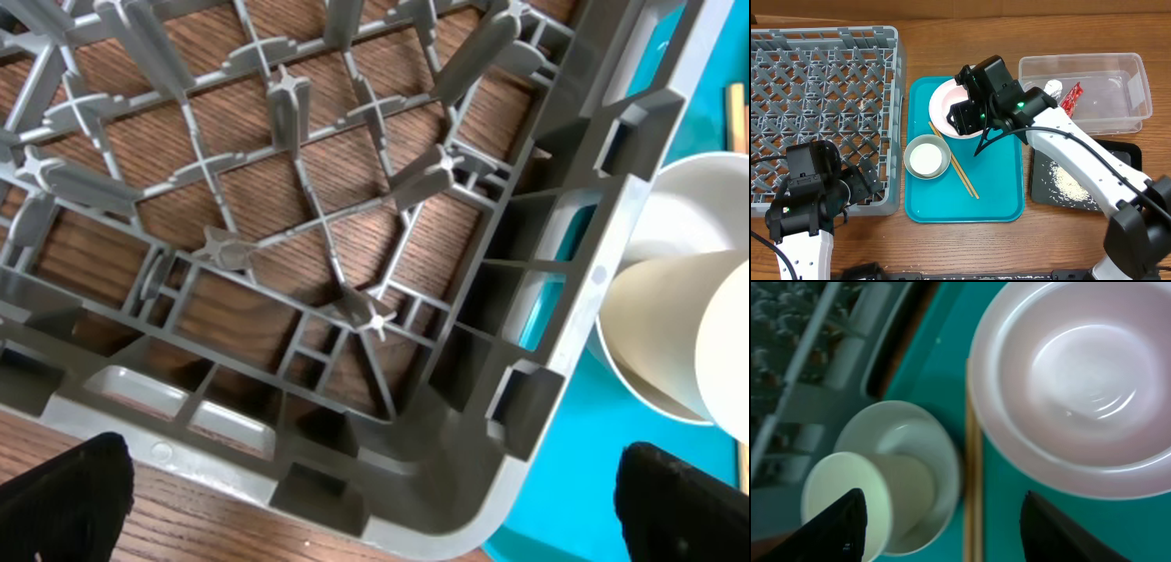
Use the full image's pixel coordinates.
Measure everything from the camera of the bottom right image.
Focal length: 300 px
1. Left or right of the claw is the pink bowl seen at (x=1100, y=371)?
Right
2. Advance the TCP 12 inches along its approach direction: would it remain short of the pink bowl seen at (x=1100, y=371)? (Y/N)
N
